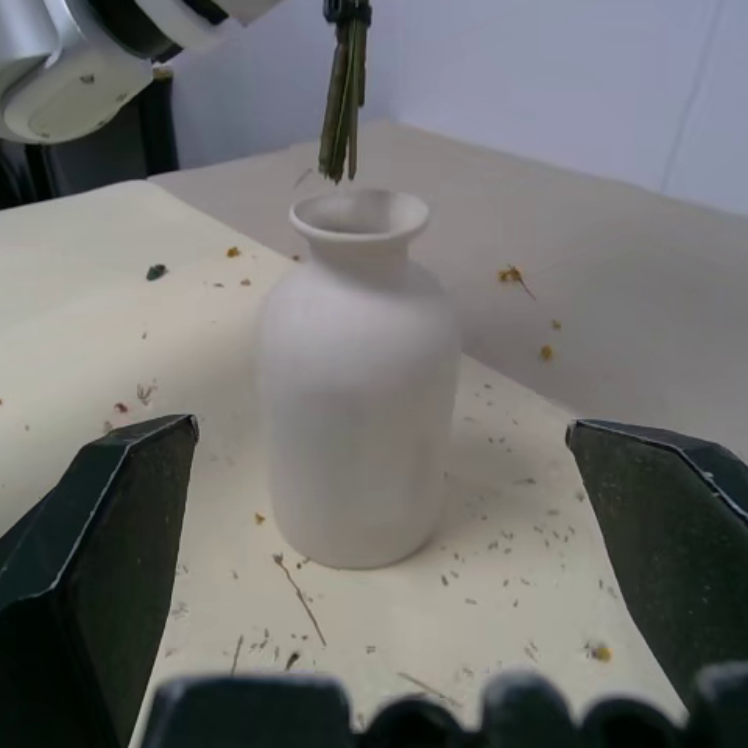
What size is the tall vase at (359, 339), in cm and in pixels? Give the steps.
True size ≈ 14.6 cm
Edges: (350, 568), (366, 191)
Size in the image = √((366 - 350)² + (568 - 191)²) = 377 px
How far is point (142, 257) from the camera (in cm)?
51.5
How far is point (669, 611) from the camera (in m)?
0.076
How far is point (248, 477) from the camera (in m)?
0.295
